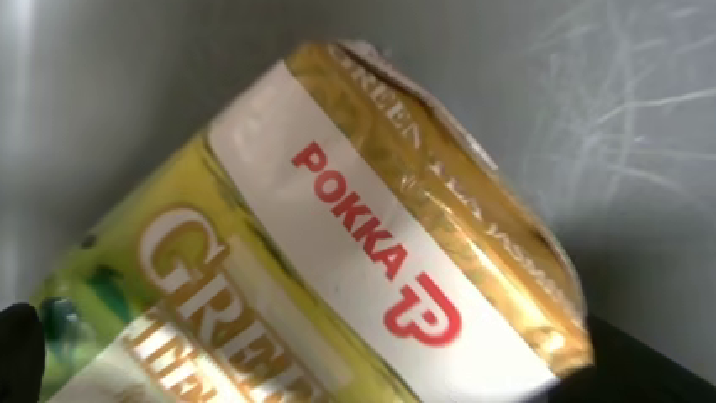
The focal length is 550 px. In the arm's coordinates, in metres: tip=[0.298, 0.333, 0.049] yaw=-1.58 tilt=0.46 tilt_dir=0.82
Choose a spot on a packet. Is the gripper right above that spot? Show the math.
Packet: pixel (320, 293)
Going straight down, the gripper lands at: (281, 337)
Gap right in the picture ≈ 0.011 m
Gap up in the picture ≈ 0.015 m
Picture right, in the arm's axes = (cos(yaw), sin(yaw)) = (cos(-1.58), sin(-1.58)) = (-0.009, -1.000)
Picture up, in the arm's axes = (-sin(yaw), cos(yaw)) = (1.000, -0.009)
Move = gap right × picture right + gap up × picture up = 0.011 × (-0.009, -1.000) + 0.015 × (1.000, -0.009) = (0.015, -0.011) m
Target = tip + move = (0.298, 0.333) + (0.015, -0.011) = (0.313, 0.322) m
Length of the move = √(0.015² + (-0.011)²) = 0.019 m
Lined up (within 0.02 m)? 0.019 < 0.02, so yes
